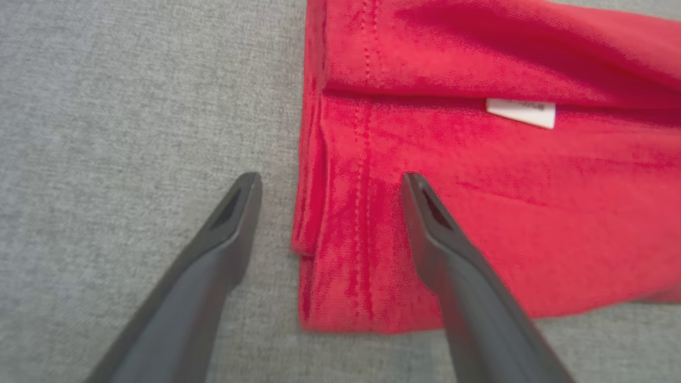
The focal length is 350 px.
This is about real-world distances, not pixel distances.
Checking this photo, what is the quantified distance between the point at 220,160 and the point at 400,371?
0.256ft

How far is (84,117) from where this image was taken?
0.099 m

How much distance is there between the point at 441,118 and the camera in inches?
4.73

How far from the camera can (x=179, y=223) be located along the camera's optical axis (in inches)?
3.79

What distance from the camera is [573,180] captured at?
120 mm

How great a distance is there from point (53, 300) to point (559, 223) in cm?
14.4

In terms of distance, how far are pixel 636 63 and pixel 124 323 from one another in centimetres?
17.8

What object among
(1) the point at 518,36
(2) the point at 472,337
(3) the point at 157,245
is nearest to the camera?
(2) the point at 472,337

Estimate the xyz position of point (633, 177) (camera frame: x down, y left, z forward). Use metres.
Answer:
(-0.005, -0.103, 0.125)

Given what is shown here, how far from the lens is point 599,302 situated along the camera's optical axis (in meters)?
0.107

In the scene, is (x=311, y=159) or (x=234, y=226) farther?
(x=311, y=159)

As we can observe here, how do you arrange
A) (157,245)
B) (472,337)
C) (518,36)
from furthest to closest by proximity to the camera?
(518,36), (157,245), (472,337)

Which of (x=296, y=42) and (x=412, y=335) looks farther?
(x=296, y=42)

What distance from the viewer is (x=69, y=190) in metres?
0.092

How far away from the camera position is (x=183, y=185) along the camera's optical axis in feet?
0.326

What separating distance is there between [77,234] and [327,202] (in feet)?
0.223

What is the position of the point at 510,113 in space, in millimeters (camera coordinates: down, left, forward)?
(-28, -60, 126)

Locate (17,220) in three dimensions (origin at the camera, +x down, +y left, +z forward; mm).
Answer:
(8, 86, 87)

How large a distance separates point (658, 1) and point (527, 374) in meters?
0.244

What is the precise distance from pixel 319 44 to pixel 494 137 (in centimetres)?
6.7

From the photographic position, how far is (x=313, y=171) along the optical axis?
0.101 m

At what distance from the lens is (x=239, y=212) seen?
0.085 meters
